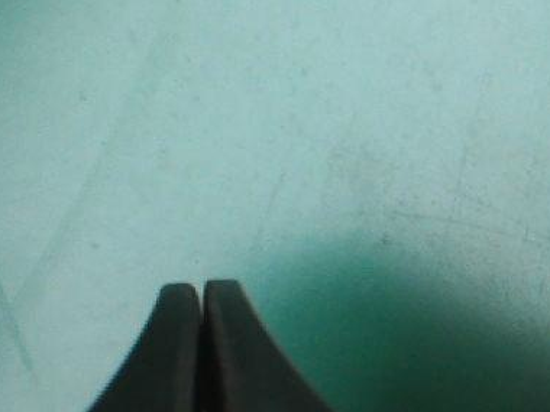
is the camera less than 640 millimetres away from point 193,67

Yes

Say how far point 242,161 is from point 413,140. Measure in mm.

Best guess: 89 millimetres.

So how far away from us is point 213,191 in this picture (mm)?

Estimated at 265 millimetres.

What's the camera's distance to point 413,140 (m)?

Close to 0.323 metres.

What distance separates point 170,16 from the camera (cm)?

Roughly 26.1 centimetres from the viewpoint.

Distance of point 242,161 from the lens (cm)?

That's 27.4 centimetres.

